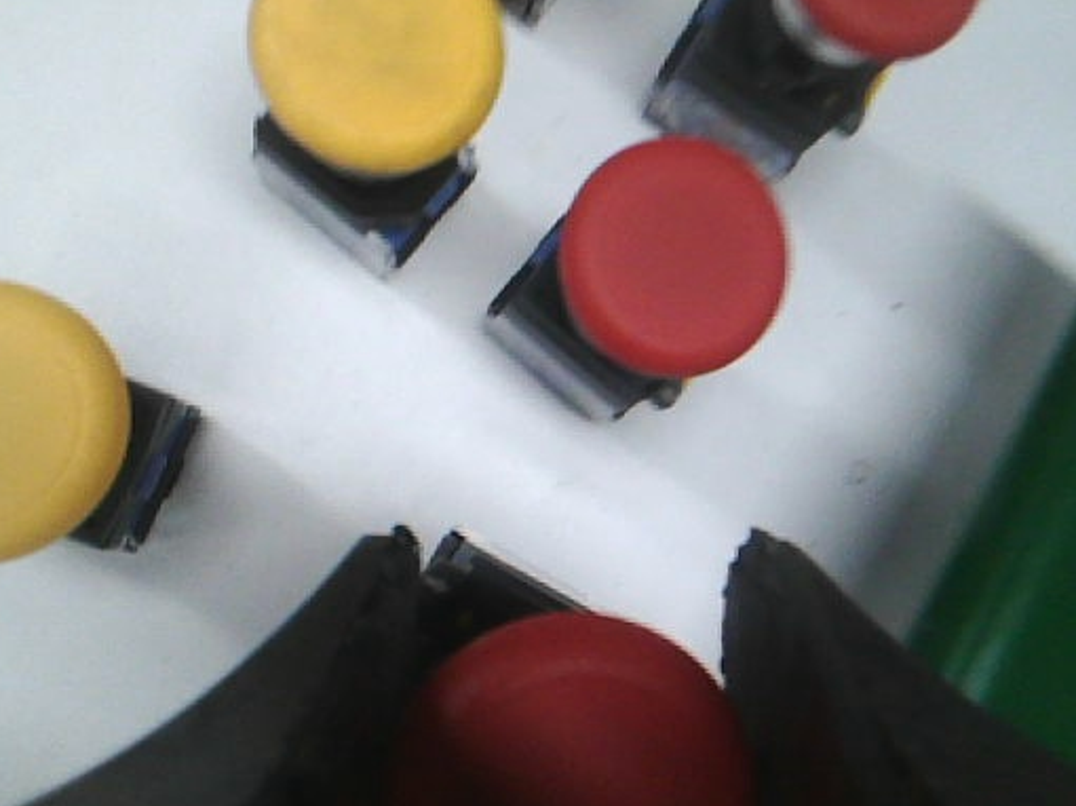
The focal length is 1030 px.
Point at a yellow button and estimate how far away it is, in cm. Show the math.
Pixel: (13, 389)
Endpoints: (14, 285), (14, 555)
Apparent size = 555 − 285 = 270 px
Actual size ≈ 3.6 cm
Distance = focal length × actual size ÷ apparent size = 1030 × 3.6 ÷ 270 = 13.7 cm
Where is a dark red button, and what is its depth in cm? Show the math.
Pixel: (570, 766)
Endpoints: (393, 770), (750, 770)
Apparent size = 750 − 393 = 357 px
Actual size ≈ 3.7 cm
Distance = focal length × actual size ÷ apparent size = 1030 × 3.7 ÷ 357 = 10.7 cm
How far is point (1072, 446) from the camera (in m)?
0.19
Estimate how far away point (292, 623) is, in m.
0.10
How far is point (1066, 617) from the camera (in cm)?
18.1
